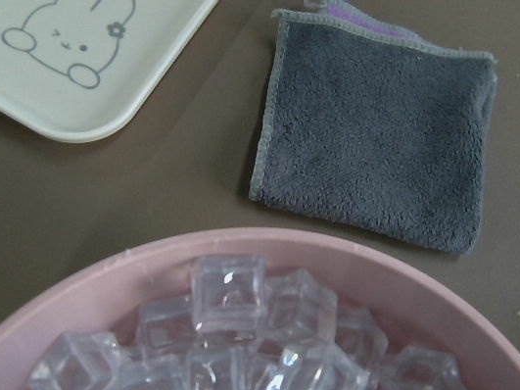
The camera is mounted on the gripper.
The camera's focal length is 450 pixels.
What distance separates the grey cloth located at 377,118 from the cream plastic tray located at 70,68?
(A) 17.0 centimeters
(B) 26.7 centimeters
Answer:
(A) 17.0 centimeters
would the grey cloth be more than 20 centimeters across
(A) No
(B) Yes
Answer:
(A) No
Range to the grey cloth?
(A) 11.6 centimeters
(B) 25.1 centimeters
Answer:
(B) 25.1 centimeters
